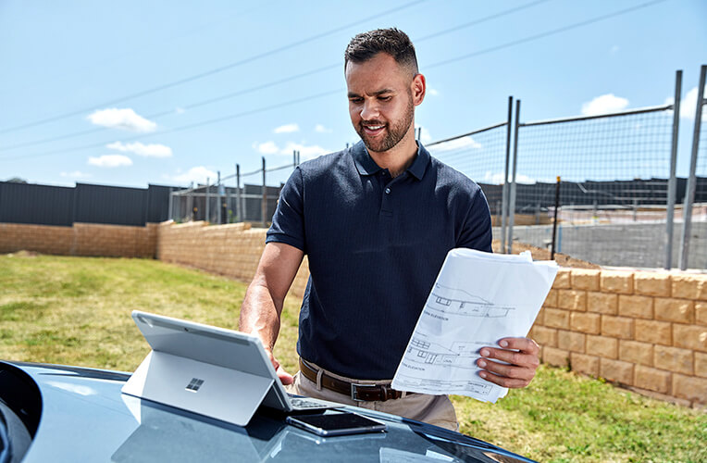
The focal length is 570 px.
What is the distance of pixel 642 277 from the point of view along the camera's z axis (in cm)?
528

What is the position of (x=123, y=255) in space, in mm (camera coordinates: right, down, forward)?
(-10335, 1061, 25703)

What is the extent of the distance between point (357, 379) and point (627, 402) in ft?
13.1

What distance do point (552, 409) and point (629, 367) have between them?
103 cm

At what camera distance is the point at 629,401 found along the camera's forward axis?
5.10 meters

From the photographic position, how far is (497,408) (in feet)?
16.4

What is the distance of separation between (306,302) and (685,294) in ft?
13.6

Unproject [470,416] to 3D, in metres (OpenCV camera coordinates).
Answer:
(0.99, 1.56, 4.84)

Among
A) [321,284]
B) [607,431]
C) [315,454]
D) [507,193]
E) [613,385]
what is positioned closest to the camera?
[315,454]

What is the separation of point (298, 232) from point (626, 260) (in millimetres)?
7069

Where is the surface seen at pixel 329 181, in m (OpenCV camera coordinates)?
(-0.09, -0.19, 2.16)

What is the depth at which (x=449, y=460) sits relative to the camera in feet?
4.42

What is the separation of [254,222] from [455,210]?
1327 cm

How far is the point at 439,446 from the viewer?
142 cm

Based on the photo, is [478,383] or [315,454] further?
[478,383]

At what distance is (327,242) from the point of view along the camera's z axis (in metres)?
2.09

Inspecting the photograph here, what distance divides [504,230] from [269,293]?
5.11 m

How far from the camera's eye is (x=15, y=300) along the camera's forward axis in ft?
33.5

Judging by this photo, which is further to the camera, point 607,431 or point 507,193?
point 507,193

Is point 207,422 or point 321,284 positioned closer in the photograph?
point 207,422

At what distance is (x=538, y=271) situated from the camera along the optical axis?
4.79ft

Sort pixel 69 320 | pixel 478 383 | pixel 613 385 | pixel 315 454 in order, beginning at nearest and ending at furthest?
1. pixel 315 454
2. pixel 478 383
3. pixel 613 385
4. pixel 69 320

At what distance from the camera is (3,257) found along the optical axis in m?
20.8
